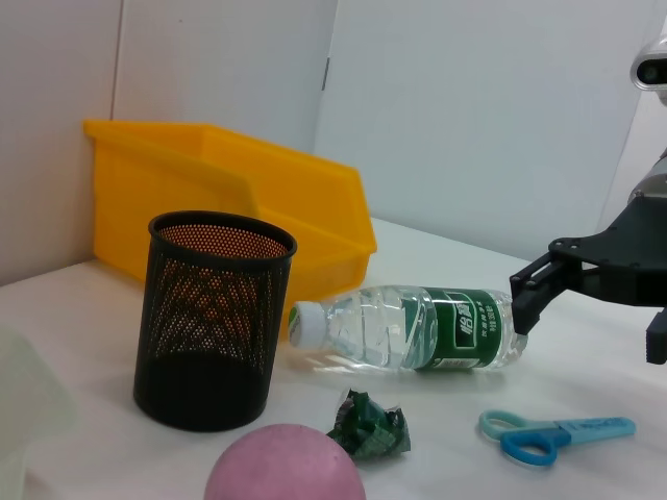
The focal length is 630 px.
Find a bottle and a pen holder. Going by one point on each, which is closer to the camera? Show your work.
Bottle: pixel (388, 327), depth ~ 44.3 cm
Pen holder: pixel (219, 266), depth ~ 32.6 cm
Depths: 32.6 < 44.3
Closer: pen holder
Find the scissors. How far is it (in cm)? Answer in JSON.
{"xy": [547, 436], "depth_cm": 39.9}
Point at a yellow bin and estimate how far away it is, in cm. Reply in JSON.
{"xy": [156, 169], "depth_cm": 48.6}
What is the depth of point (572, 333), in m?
0.607
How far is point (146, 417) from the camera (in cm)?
35.9
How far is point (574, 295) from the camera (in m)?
0.724
